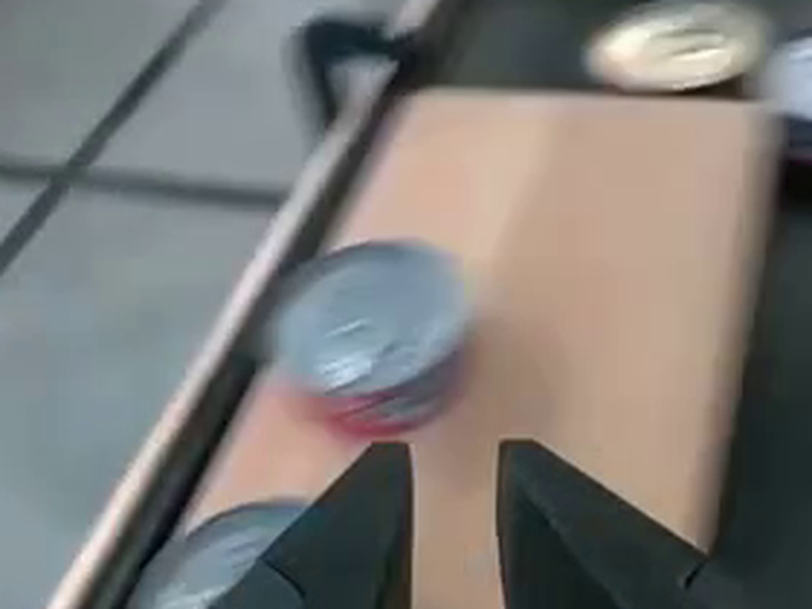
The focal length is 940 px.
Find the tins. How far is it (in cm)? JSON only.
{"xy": [372, 332], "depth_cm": 39.4}
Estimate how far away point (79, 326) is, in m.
1.900
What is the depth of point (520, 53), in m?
0.631
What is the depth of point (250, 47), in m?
2.428
